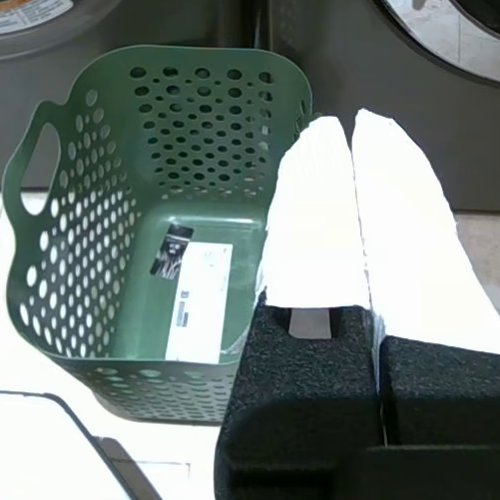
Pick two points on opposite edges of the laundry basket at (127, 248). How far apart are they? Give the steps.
Real size ≈ 39.8 cm
Opposite edges: (86, 384), (188, 47)
Apparent size = √((188 − 86)² + (384 − 47)²) = 352 px
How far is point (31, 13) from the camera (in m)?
0.76
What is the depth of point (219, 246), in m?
0.97
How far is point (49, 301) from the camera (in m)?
0.67
